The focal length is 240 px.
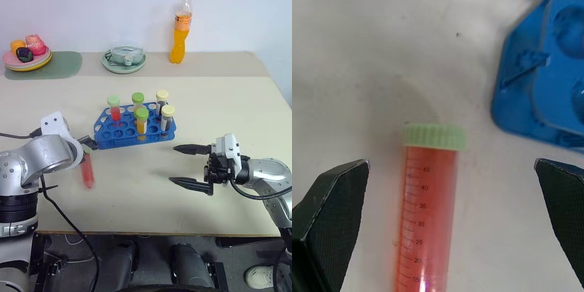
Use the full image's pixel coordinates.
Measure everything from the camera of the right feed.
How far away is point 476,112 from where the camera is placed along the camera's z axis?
15.9cm

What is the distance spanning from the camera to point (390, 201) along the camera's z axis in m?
0.142

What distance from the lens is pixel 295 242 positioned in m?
0.055

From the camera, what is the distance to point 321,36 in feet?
0.446

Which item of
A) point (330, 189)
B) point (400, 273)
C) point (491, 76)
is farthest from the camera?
point (491, 76)

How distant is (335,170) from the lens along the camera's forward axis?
8.1cm

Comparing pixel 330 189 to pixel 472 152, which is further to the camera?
pixel 472 152

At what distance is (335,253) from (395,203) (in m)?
0.076

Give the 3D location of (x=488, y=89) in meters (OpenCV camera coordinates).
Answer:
(0.033, -0.038, 0.162)

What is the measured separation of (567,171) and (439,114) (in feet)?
0.288

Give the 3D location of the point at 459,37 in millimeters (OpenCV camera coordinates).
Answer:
(14, -71, 160)

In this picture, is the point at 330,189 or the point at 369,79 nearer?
the point at 330,189

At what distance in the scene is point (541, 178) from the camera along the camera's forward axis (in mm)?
98

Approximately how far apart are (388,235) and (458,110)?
0.088 metres

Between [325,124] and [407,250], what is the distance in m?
0.084

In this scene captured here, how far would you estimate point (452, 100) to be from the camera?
0.156 m

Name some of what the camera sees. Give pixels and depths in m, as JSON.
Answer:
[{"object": "red test tube", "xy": [427, 213], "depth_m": 0.129}]

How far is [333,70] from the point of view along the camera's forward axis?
0.449ft
